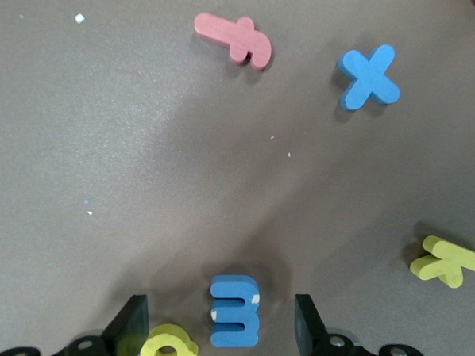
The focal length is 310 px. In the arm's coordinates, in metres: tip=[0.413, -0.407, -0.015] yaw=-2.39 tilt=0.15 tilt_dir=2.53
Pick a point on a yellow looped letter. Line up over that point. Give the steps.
Yellow looped letter: pixel (168, 350)
Spot straight below the gripper: (221, 305)
Offset right in the image ≈ -0.028 m
Offset up in the image ≈ -0.020 m
Image right, in the arm's axes = (cos(yaw), sin(yaw)) = (cos(-2.39), sin(-2.39)) = (-0.731, -0.683)
Image up, in the arm's axes = (-sin(yaw), cos(yaw)) = (0.683, -0.731)
Move = offset right · image right + offset up · image up = -0.028 · (-0.731, -0.683) + (-0.020) · (0.683, -0.731) = (0.007, 0.034) m
Goal = tip + move = (0.413, -0.407) + (0.007, 0.034) = (0.420, -0.373) m
Distance to move = √(0.007² + 0.034²) = 0.035 m
Lined up before moving (within 0.02 m)? 0.035 ≥ 0.02, so no
